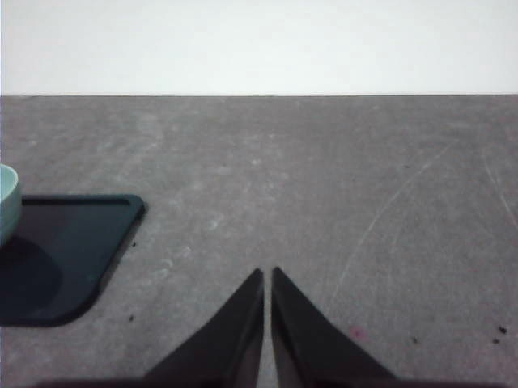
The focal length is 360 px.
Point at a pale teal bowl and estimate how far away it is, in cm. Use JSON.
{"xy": [10, 185], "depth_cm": 32.7}
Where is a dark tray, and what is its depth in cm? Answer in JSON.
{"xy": [58, 259], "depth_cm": 31.2}
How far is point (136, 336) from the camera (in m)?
0.25
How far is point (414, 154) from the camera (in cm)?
47.4
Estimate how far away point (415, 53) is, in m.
0.64
